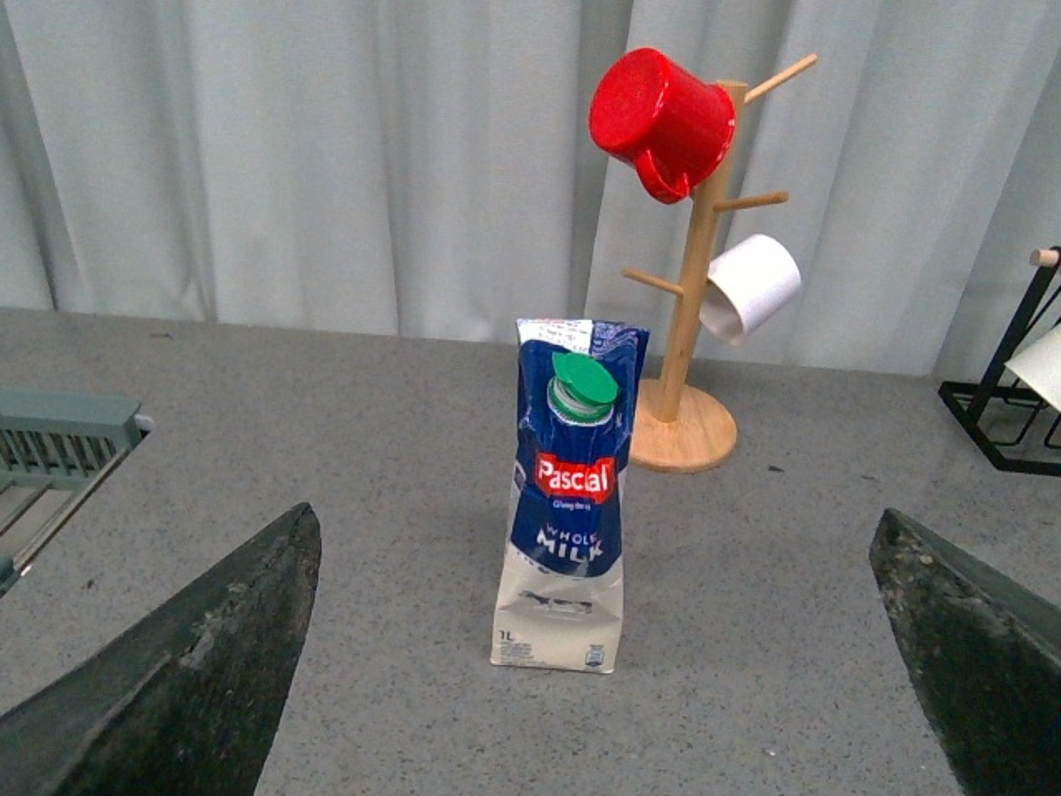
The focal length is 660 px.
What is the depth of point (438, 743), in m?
0.35
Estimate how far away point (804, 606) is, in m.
0.45
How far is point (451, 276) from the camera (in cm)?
69.1
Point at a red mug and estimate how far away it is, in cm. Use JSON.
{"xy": [660, 118], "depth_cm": 39.5}
